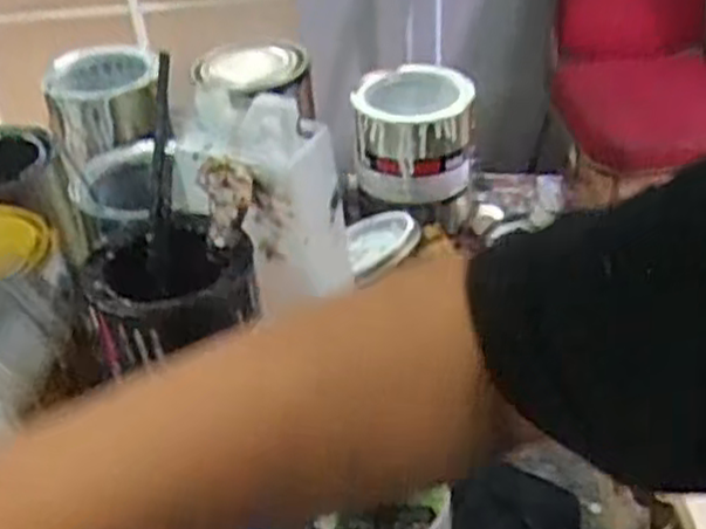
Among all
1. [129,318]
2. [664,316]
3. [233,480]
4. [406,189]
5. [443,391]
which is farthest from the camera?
[406,189]

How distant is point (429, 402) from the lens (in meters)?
0.34

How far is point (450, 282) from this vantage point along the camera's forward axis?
0.36 meters

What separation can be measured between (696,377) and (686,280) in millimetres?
66

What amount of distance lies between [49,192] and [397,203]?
0.30 m

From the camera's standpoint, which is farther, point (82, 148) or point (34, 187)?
point (82, 148)

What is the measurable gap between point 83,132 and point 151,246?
0.26m

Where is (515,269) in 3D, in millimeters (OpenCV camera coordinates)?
(70, 2, 379)

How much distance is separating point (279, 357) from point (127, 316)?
25.2 cm

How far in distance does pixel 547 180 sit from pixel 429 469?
0.61 meters

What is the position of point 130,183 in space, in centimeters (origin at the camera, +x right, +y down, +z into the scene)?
(-16.8, -6.2, 67.7)

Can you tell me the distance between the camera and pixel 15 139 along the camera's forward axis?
0.73 metres

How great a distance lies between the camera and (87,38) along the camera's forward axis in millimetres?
2019

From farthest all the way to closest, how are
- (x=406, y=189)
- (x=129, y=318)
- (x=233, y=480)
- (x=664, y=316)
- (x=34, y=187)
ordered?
(x=406, y=189) > (x=34, y=187) > (x=129, y=318) > (x=664, y=316) > (x=233, y=480)

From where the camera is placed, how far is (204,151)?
1.916ft

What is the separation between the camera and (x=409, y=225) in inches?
29.41

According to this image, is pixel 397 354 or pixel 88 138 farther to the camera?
pixel 88 138

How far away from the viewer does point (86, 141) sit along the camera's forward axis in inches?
32.15

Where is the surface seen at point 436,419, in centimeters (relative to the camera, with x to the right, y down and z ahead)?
(3.2, 5.9, 33.9)

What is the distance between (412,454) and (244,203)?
10.74 inches

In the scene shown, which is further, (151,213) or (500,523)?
(151,213)

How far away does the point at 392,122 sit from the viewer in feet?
2.48

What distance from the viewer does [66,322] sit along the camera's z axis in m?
0.42
